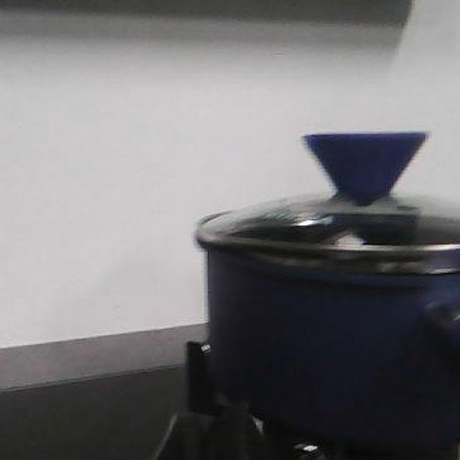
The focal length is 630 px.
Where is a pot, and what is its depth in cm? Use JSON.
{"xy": [373, 324], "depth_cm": 25.2}
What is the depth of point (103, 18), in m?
0.506
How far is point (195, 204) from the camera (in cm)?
57.0
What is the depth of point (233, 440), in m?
0.099
